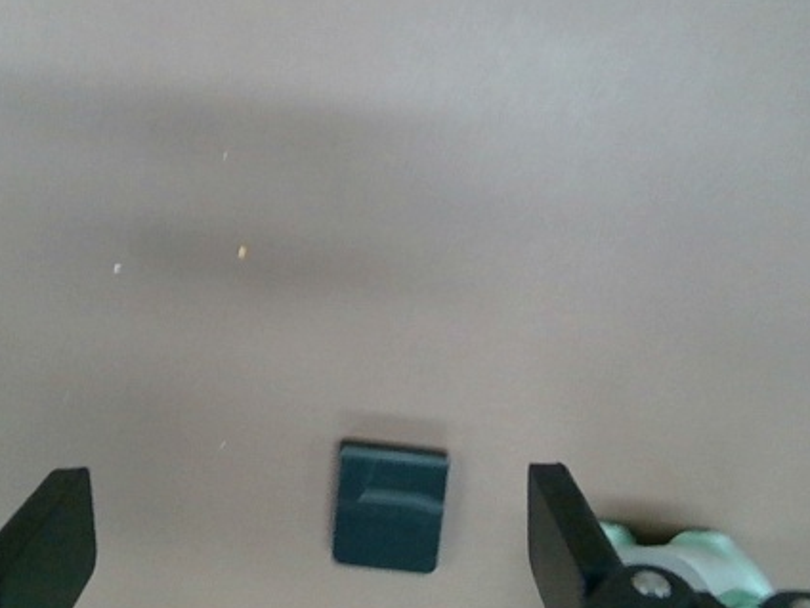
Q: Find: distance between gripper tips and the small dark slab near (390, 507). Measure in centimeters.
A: 35.3 cm.
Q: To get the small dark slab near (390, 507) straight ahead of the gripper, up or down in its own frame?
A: Down.
